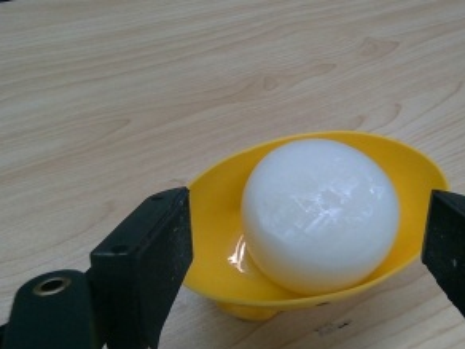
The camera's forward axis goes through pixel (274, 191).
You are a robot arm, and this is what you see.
[request] From the gripper camera's point of view, where exactly is the white ball? Please answer with x, y, z in centimetres using the axes x right, y down, z forward.
[reply] (1.8, 0.9, 13.3)
